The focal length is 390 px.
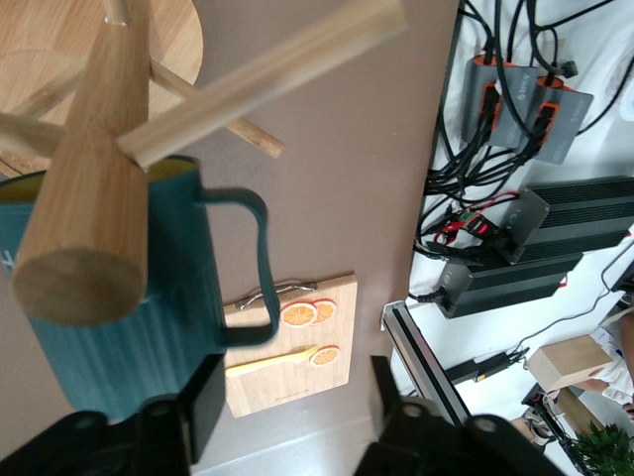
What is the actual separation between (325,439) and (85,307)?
109.0 cm

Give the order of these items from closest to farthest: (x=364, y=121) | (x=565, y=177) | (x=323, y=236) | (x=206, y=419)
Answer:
(x=206, y=419) → (x=364, y=121) → (x=323, y=236) → (x=565, y=177)

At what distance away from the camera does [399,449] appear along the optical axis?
89 mm

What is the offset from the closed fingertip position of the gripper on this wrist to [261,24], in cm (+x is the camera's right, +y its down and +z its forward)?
(-3.9, -24.3, 15.3)

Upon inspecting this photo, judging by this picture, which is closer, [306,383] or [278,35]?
[278,35]

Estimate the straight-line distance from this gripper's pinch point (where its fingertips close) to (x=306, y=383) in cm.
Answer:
61.3

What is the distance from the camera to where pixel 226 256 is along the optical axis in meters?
0.478

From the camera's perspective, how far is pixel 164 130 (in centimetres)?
9.5

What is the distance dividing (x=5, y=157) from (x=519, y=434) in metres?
0.400

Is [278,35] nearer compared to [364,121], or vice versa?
[278,35]

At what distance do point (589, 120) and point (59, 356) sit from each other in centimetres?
64.2

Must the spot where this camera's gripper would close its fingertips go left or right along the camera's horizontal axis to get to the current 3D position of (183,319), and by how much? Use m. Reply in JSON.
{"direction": "left", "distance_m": 0.042}

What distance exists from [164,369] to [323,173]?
32.5 cm

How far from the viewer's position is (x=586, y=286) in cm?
91.5

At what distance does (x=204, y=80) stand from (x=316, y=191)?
0.175m

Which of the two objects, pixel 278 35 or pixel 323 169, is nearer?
pixel 278 35

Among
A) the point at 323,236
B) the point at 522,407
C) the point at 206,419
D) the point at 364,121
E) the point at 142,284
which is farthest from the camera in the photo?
the point at 522,407

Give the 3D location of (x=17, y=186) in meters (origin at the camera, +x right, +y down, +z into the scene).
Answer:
(-0.107, -0.020, 0.135)

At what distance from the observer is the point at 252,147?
39.1 centimetres

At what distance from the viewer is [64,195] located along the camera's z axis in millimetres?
82

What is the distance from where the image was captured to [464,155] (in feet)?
1.415

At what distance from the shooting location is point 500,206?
59.4 cm

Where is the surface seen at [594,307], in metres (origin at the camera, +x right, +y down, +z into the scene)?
(0.743, 0.177, 1.028)

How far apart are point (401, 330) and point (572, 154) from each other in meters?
0.373

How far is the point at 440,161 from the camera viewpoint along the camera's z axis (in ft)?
1.593

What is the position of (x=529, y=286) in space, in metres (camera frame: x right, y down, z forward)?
(0.376, 0.079, 0.686)

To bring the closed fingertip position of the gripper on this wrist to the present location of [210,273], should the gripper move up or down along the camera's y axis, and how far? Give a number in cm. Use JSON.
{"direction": "up", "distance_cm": 5.0}
